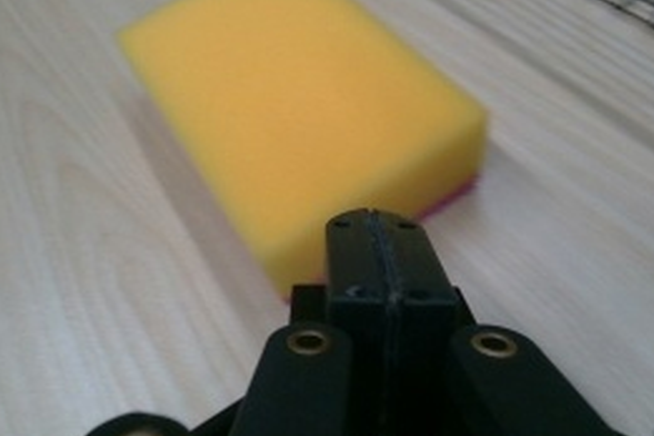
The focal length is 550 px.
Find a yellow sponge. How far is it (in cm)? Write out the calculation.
Pixel: (324, 126)
Edge pixels: (199, 167), (400, 41)
Size in pixels = √((400 − 199)² + (167 − 41)²) = 237 px
True size ≈ 6.7 cm
Distance = focal length × true size / size in pixels = 550 × 6.7 / 237 = 15.5 cm
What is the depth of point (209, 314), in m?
0.157
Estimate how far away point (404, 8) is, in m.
0.206
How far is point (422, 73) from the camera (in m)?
0.146
